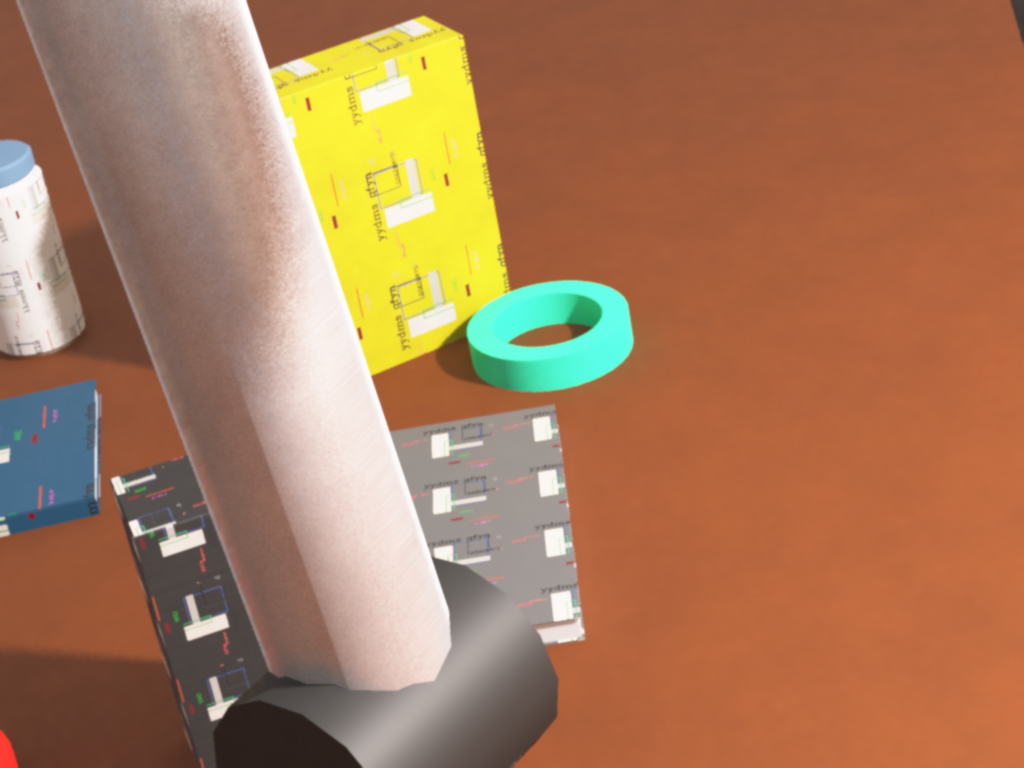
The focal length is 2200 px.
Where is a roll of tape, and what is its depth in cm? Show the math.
Pixel: (557, 358)
Edge pixels: (470, 349), (629, 323)
Size in pixels = √((629 − 470)² + (349 − 323)²) = 161 px
Real size ≈ 10.8 cm
Depth = focal length × real size ÷ size in pixels = 2200 × 10.8 ÷ 161 = 147.6 cm
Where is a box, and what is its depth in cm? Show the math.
Pixel: (398, 184)
Edge pixels: (360, 38), (460, 338)
Size in pixels = √((460 − 360)² + (338 − 38)²) = 316 px
Real size ≈ 22.0 cm
Depth = focal length × real size ÷ size in pixels = 2200 × 22.0 ÷ 316 = 153.2 cm
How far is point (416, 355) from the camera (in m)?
1.530
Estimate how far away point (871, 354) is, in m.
1.432
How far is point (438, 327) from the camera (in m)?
1.530
